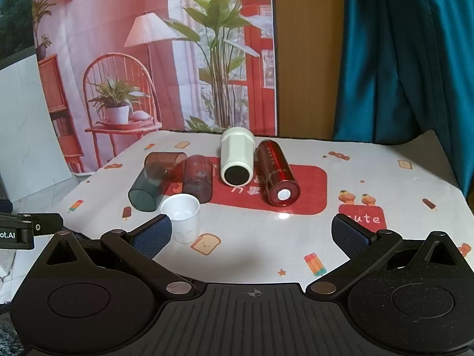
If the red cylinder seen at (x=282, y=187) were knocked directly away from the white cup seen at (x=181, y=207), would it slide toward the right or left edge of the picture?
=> Right
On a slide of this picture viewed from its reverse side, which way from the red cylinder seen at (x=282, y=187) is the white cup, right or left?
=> Right
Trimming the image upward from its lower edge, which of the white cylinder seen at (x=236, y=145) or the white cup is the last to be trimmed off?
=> The white cylinder
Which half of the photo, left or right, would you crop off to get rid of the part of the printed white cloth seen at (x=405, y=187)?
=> Right
